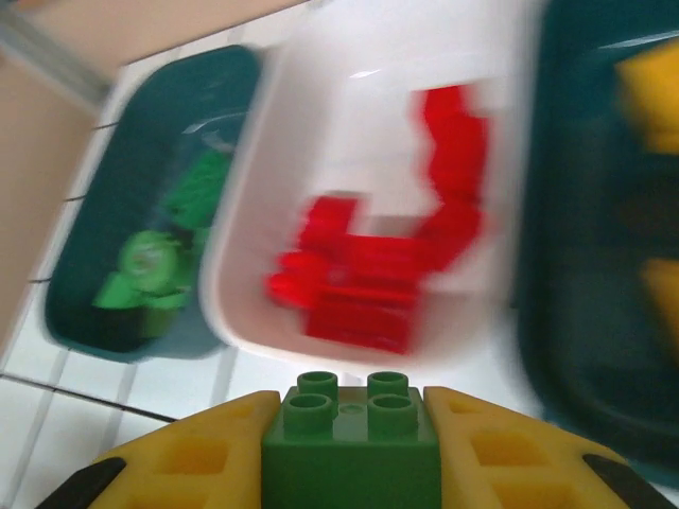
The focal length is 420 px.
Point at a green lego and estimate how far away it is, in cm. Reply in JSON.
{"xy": [352, 448], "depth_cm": 7.0}
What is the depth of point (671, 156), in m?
0.212
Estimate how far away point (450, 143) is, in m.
0.242
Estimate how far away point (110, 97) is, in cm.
53.2
